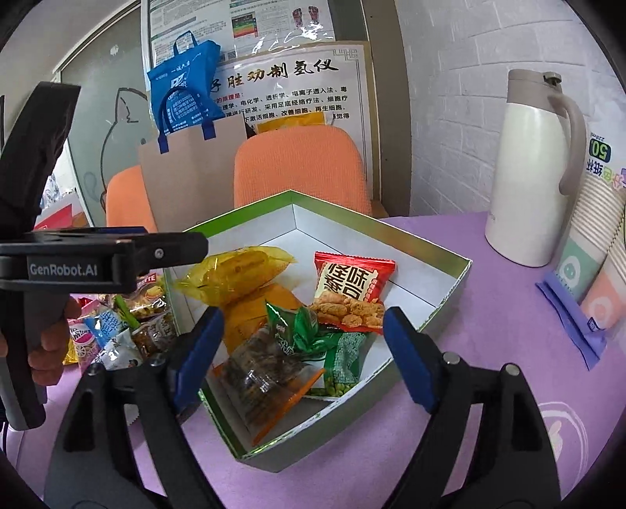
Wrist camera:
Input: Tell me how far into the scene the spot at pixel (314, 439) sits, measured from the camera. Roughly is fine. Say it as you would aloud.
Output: Four inches.
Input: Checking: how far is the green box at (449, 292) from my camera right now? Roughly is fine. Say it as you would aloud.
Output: Five inches.
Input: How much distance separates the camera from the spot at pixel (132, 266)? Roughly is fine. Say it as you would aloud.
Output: Three inches.
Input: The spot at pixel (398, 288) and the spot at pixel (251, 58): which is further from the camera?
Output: The spot at pixel (251, 58).
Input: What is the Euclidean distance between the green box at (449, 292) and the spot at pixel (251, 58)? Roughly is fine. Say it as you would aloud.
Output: Thirty-nine inches.
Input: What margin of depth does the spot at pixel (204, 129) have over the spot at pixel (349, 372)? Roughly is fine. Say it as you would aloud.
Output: Twenty inches.
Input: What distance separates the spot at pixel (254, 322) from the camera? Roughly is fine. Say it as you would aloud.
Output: Eight inches.
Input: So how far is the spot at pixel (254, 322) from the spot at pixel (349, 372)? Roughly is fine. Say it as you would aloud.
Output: Four inches.
